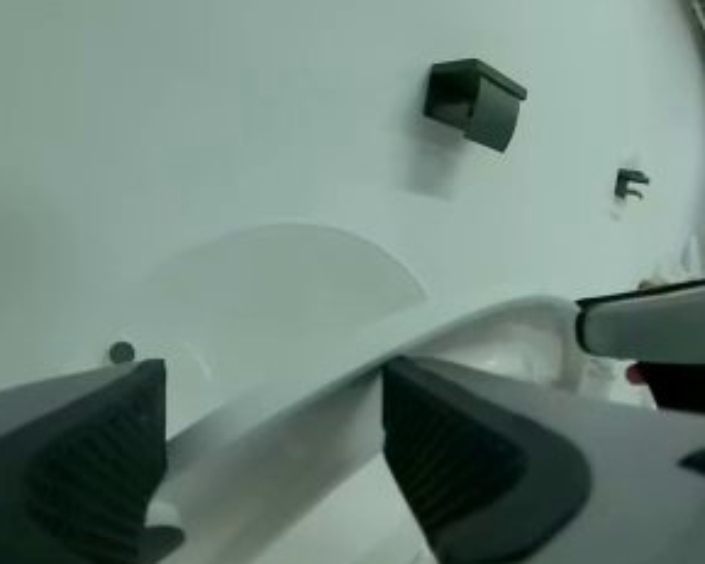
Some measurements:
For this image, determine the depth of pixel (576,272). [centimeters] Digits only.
128.1
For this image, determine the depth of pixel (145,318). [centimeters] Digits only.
20.2
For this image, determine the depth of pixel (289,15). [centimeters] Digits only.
42.9
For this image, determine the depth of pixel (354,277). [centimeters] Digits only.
29.4
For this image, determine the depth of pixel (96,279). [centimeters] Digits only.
42.5
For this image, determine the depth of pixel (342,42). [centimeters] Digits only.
49.3
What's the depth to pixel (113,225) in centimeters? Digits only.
41.1
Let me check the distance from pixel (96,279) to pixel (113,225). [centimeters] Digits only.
8.1
